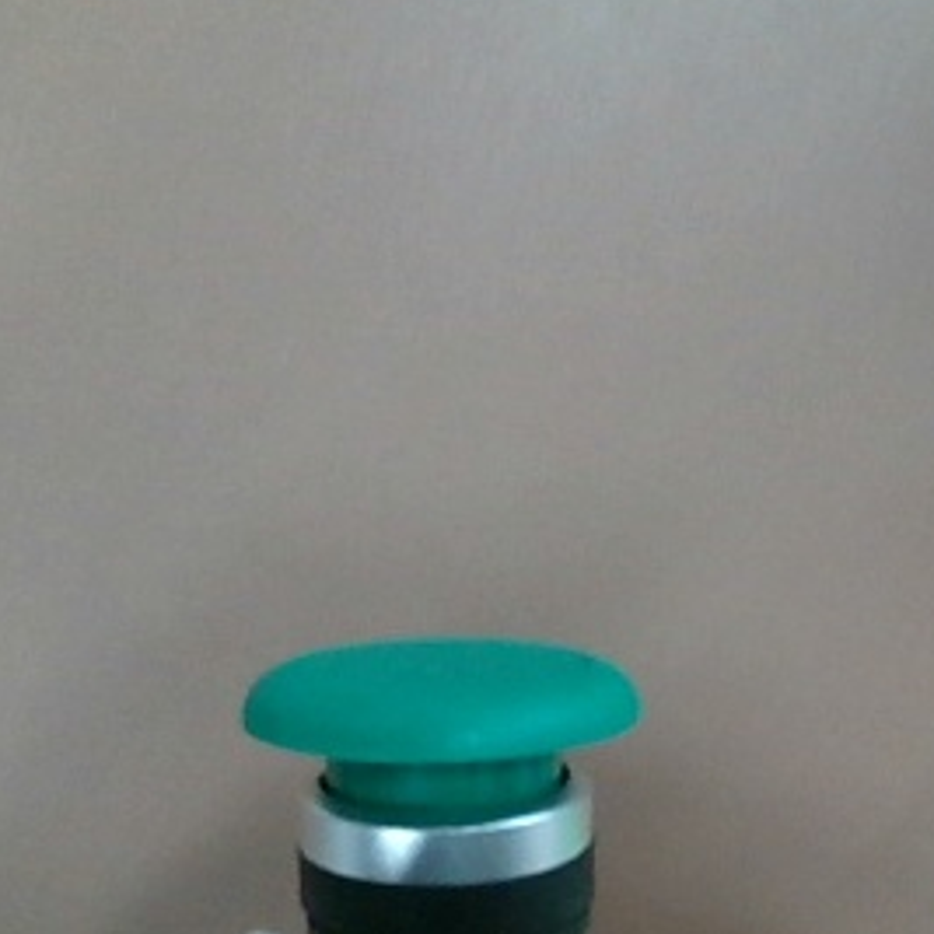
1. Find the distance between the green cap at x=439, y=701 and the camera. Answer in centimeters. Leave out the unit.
13.7
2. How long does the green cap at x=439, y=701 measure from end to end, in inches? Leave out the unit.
1.5
